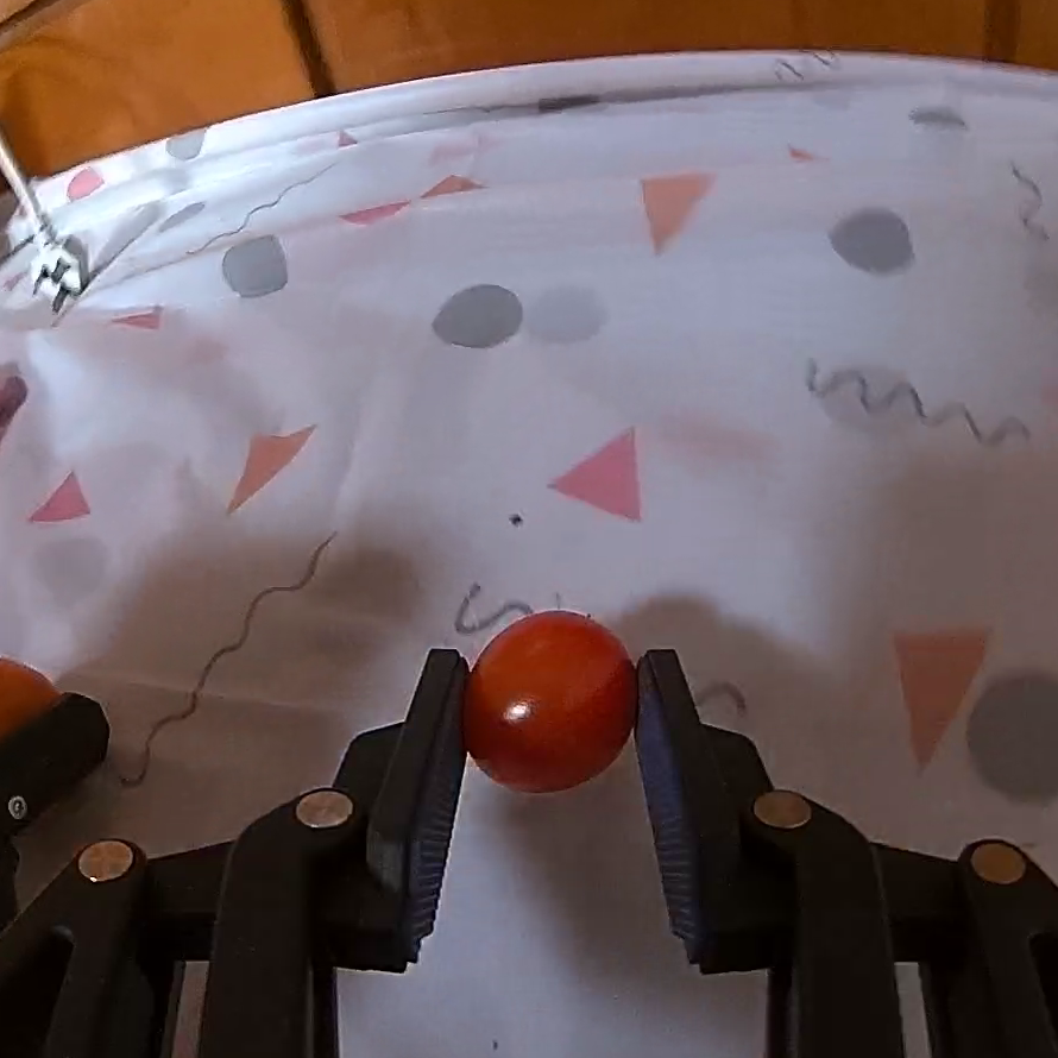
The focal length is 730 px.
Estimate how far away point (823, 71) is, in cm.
31.0
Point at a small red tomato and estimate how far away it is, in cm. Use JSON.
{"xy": [549, 710], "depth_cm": 10.5}
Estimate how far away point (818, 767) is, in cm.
13.0
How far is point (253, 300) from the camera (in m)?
0.271
